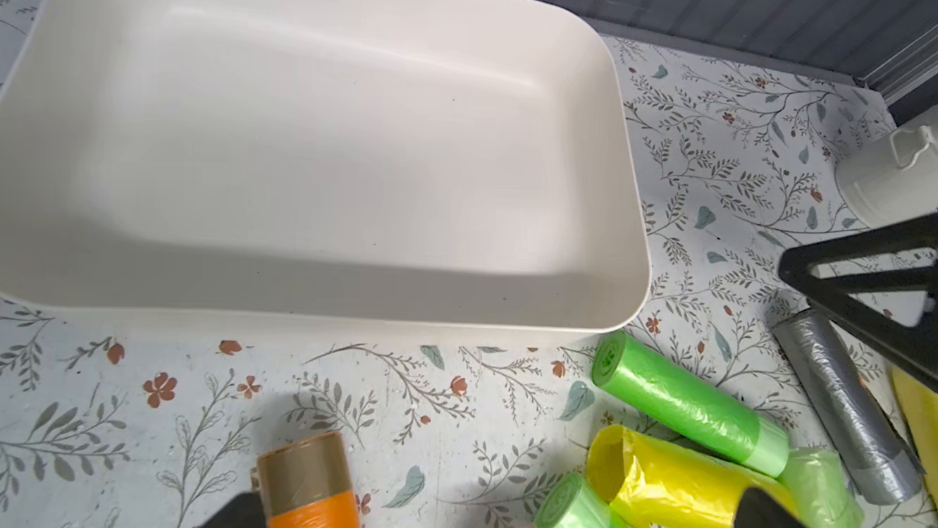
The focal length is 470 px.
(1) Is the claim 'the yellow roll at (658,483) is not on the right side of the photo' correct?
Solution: No.
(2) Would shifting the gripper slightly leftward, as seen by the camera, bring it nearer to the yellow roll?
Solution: No.
